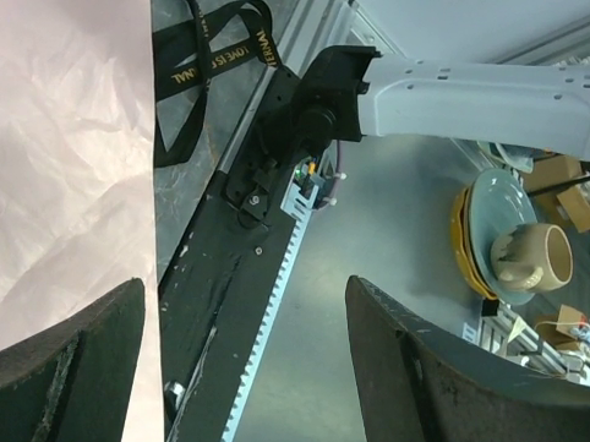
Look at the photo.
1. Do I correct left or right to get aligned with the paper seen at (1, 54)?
left
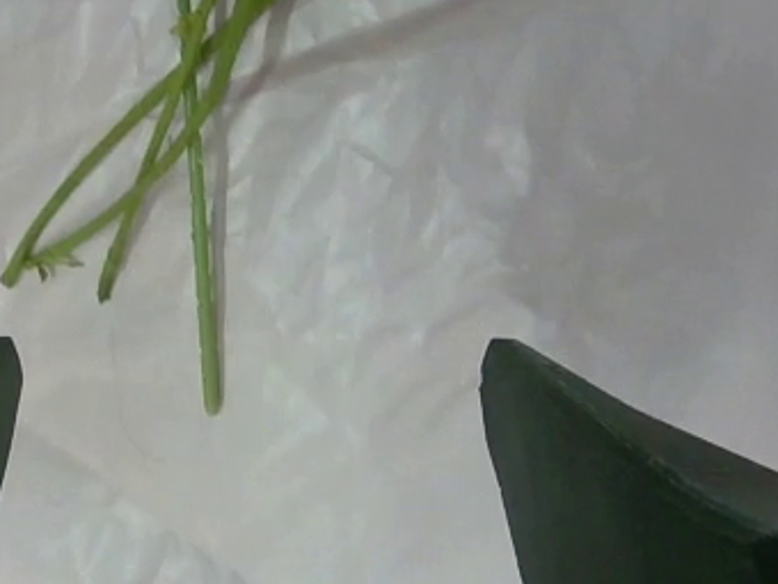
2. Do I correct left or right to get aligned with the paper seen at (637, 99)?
right
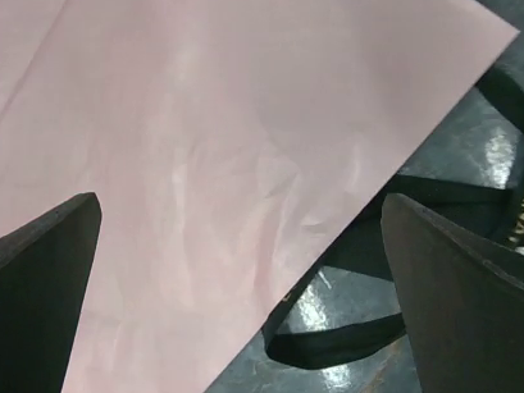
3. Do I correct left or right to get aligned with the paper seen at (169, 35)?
left
